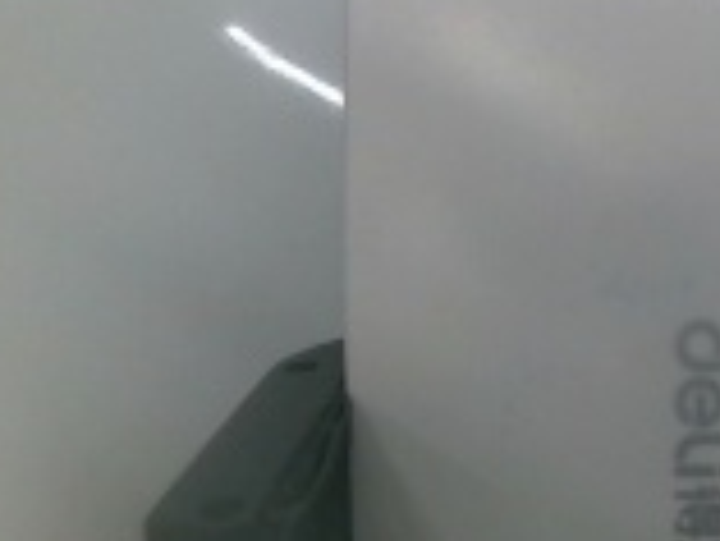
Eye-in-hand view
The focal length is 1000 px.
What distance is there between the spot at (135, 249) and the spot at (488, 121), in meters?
About 0.063 meters

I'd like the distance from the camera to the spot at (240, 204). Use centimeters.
About 12.7 centimeters

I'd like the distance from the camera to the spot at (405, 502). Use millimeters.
About 85 millimeters

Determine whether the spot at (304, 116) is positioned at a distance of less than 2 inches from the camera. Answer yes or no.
No

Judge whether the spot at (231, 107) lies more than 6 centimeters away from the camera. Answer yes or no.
Yes

